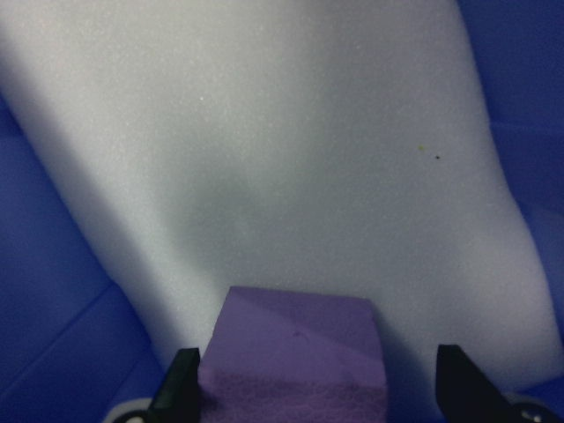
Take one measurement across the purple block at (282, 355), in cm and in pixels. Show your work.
Real size ≈ 5.7 cm
Edge pixels: (204, 355), (382, 355)
Size in the image = 382 - 204 = 178 px
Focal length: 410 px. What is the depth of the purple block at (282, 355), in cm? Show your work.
Depth = focal length · real size / size in the image = 410 · 5.7 / 178 = 13.1 cm
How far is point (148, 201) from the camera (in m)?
0.168
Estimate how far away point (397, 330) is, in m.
0.177
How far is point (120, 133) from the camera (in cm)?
16.2
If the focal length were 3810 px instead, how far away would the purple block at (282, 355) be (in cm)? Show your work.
Depth = focal length · real size / size in the image = 3810 · 5.7 / 178 = 122.0 cm
